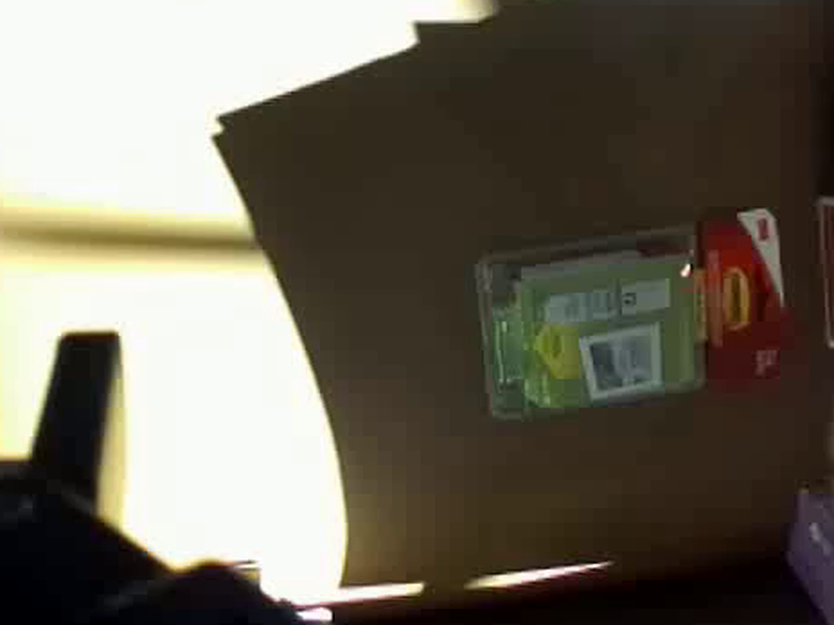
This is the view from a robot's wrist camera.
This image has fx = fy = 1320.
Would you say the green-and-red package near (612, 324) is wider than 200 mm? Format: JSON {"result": false}
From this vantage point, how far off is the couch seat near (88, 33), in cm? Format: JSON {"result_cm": 74.3}
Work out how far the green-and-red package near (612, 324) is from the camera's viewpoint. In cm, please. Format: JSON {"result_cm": 74.2}
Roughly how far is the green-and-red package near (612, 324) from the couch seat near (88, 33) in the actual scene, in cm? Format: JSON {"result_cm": 33.7}
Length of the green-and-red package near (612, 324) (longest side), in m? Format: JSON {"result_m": 0.172}
